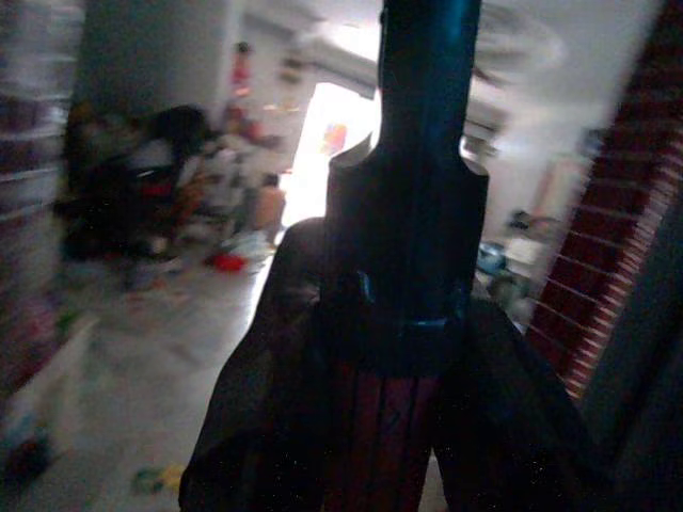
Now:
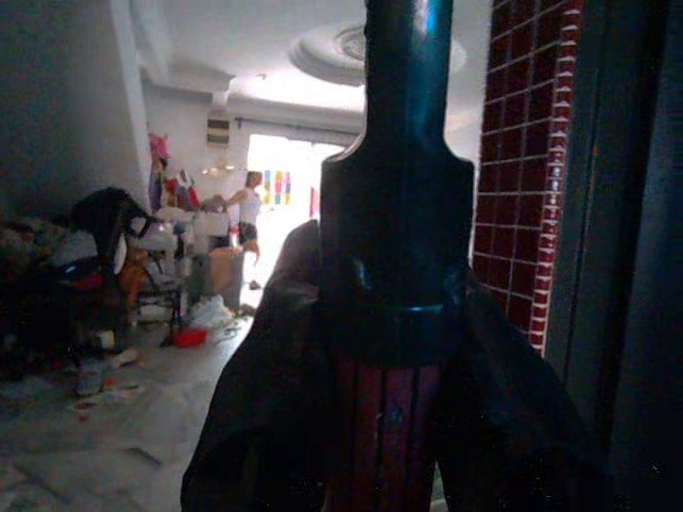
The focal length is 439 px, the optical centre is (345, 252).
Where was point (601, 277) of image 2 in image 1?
[664, 300]
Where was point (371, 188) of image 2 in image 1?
on the gripper
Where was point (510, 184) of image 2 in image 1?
[606, 201]
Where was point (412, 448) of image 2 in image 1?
on the gripper
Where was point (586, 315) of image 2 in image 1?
[641, 327]
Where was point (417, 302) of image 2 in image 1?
on the gripper
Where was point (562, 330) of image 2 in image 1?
[617, 334]
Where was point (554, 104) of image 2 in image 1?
[672, 144]
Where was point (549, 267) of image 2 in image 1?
[622, 280]
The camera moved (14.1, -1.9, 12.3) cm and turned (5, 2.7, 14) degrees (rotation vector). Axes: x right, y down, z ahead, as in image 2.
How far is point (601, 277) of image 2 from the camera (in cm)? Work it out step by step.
In image 1: (664, 300)
Lens distortion: small
Corrected for the turn = (664, 300) rotated by (-5, -2.7, -14) degrees = (642, 262)
Parallax in x = 642 - 601 = 41 px
Pixels from centre = 642 - 345 = 297 px
Depth = (focal length * move right - pixels from centre * move ahead) / parallax = (439 * 14.1 - 297 * 12.3) / 41 = (6189.9 - 3653.1) / 41 = 2536.8 / 41 = 61.9 cm
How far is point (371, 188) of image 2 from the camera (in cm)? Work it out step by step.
In image 1: it moves with the camera, so can't triangulate
Depth by eye ≈ 6.0 cm
